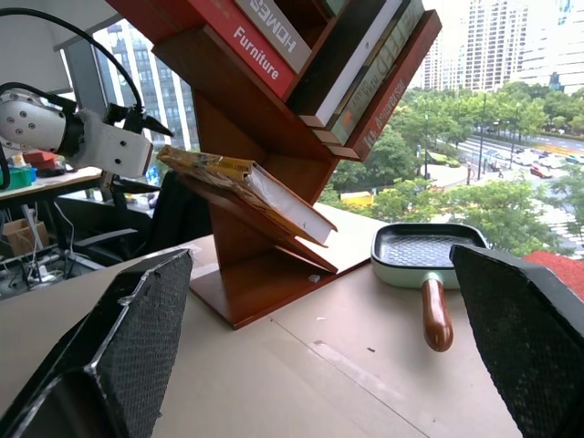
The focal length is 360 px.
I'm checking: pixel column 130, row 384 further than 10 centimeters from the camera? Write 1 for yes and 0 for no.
0
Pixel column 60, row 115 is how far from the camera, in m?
0.354 meters.
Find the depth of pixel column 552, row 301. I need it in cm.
6.4 centimeters.
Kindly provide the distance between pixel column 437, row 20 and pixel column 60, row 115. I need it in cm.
45.5 centimeters.
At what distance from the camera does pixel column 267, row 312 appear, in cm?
47.0 centimeters.
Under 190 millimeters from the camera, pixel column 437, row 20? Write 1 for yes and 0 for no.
0
